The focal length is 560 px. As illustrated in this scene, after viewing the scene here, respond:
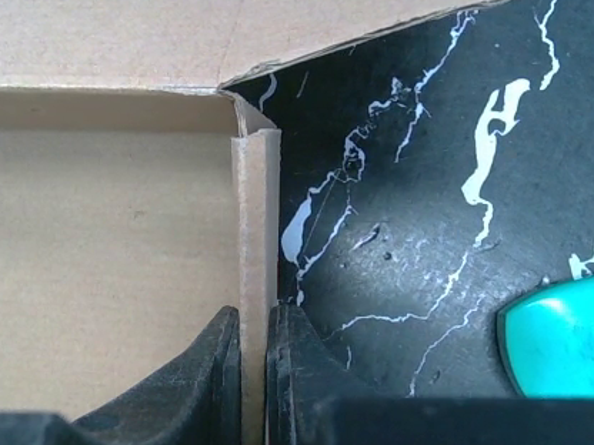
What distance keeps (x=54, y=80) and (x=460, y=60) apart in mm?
154

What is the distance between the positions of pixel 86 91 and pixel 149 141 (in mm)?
32

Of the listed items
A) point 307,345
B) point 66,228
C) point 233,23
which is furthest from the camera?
point 66,228

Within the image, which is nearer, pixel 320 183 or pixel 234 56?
pixel 234 56

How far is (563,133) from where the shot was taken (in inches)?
8.44

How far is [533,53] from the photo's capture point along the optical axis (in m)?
0.221

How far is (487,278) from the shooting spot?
21.1cm

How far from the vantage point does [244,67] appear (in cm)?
12.3

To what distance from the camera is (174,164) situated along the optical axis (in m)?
0.167

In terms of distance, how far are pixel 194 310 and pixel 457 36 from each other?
0.149m

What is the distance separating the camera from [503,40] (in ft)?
0.733

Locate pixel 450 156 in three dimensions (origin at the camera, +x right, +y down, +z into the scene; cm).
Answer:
(5.9, -2.5, 22.0)

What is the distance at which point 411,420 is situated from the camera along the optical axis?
0.033m

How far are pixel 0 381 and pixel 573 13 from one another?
0.810 ft

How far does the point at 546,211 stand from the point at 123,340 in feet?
0.518

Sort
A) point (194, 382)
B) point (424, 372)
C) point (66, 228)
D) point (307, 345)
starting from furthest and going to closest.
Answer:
1. point (424, 372)
2. point (66, 228)
3. point (307, 345)
4. point (194, 382)

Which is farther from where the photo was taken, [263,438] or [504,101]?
[504,101]

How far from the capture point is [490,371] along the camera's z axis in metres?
0.205

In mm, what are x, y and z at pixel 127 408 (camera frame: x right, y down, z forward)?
(-23, 26, 76)

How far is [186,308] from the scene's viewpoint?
6.78 inches

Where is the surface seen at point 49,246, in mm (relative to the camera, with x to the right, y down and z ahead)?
(-77, 7, 172)

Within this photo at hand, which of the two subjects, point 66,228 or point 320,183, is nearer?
point 66,228

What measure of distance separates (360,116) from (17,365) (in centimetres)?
15.5
